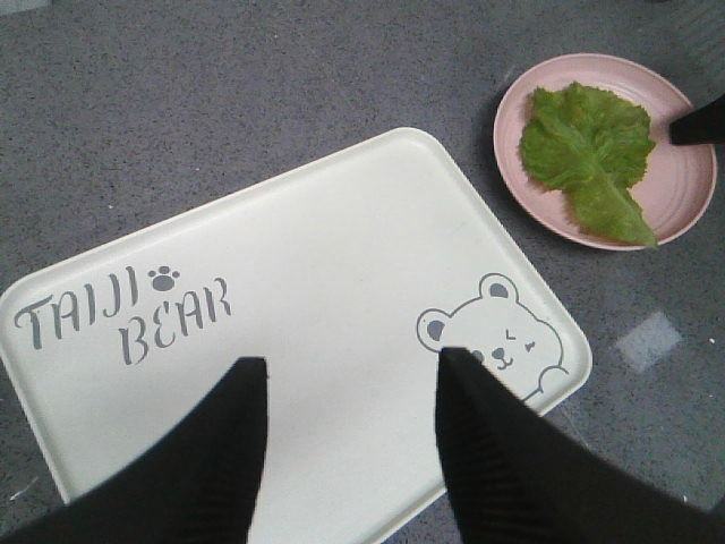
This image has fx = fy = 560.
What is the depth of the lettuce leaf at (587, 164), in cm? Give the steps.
True size ≈ 12.3 cm
Edge pixels: (524, 166), (646, 163)
Size in pixels = sqrt((646 - 524)^2 + (166 - 163)^2) = 122 px
Distance from the camera = focal length * true size / size in pixels = 560 * 12.3 / 122 = 56.5 cm
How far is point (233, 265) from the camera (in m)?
0.427
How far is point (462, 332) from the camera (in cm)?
44.9
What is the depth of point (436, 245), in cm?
47.8
